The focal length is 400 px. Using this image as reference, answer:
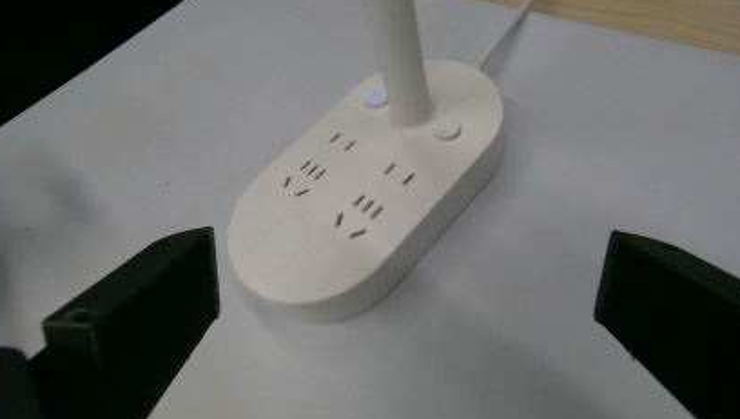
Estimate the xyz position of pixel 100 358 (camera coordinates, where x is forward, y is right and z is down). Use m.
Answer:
(0.055, -0.038, 0.021)

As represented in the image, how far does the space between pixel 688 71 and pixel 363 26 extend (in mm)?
234

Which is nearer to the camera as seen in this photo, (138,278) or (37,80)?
(138,278)

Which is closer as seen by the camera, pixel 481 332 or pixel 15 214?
pixel 481 332

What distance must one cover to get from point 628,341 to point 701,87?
0.212 metres

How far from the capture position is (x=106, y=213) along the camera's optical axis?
0.296 m

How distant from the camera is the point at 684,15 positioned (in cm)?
25.6

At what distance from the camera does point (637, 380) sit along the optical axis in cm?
15.7

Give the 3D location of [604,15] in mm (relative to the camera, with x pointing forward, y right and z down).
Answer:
(274, 163, -135)

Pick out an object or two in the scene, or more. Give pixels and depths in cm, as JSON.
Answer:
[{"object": "stem", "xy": [396, 51], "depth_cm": 18.3}]

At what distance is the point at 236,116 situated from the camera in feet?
1.044

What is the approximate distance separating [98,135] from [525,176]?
36.6cm

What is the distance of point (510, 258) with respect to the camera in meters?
0.198

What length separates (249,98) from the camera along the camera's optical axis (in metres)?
0.327

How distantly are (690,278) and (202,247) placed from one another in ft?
0.310

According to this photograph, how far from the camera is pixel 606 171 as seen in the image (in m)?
0.210

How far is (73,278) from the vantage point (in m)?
0.268
